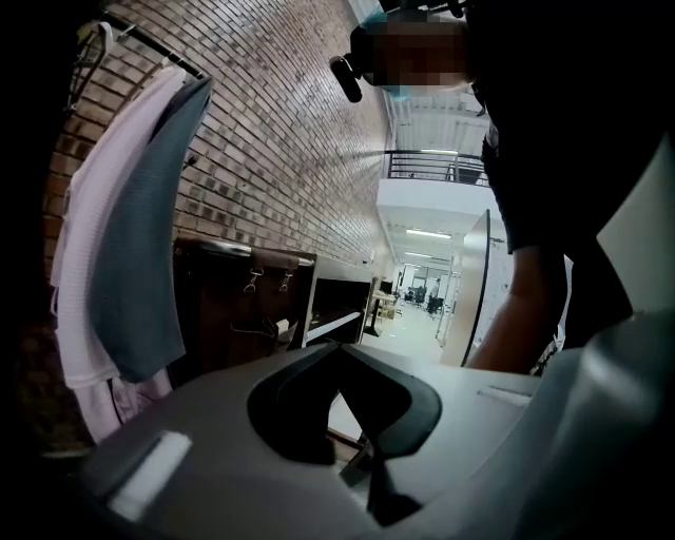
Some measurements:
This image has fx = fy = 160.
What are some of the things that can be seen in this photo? Hanging cloths, a brick wall, a dark brown case or cabinet, a balcony railing, a person and black gripper fingers.
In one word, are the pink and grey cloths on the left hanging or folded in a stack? Hanging
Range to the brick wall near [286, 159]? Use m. 0.86 m.
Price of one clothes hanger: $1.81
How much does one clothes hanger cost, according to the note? $1.81 each
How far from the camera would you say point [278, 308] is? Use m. 0.44 m.
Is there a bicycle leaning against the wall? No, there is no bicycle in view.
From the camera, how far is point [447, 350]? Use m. 1.72 m.
